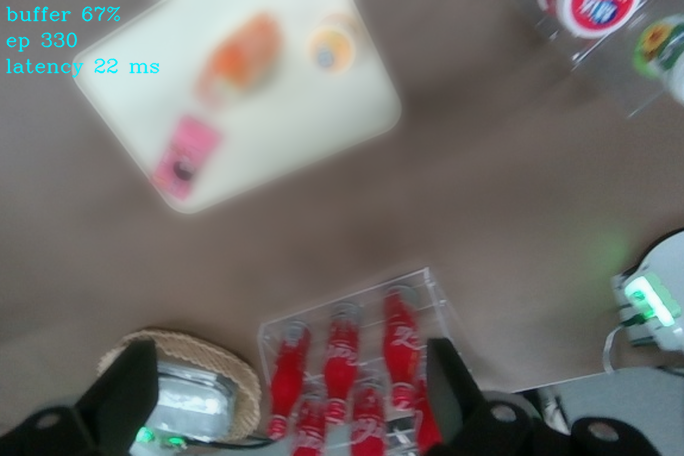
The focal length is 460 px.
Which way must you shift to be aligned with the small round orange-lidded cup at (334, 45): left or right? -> Right
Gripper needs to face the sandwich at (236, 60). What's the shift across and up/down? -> 8.6 centimeters to the left; 14.2 centimeters up
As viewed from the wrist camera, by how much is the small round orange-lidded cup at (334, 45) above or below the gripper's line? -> 15.5 centimeters up
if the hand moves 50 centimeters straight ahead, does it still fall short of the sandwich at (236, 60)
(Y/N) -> N
